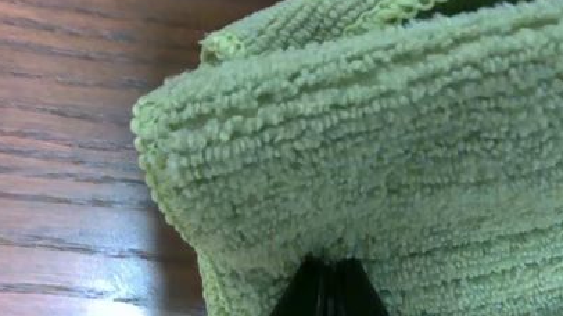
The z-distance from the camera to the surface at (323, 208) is 7.8 cm.
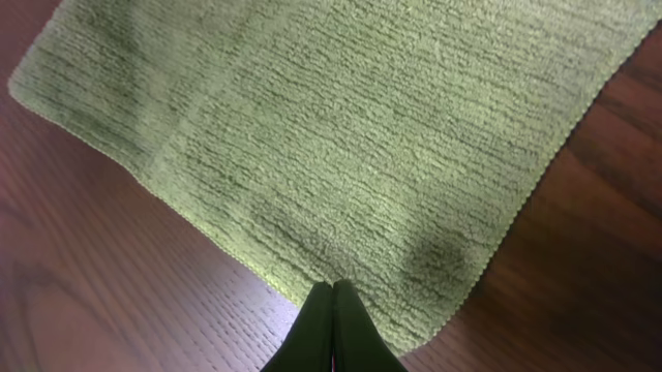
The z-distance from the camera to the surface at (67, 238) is 20.7 cm.
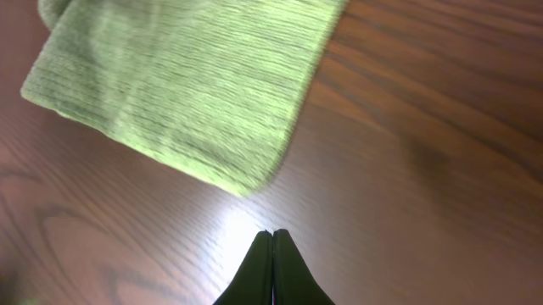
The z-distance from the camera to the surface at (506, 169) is 15.2 cm.
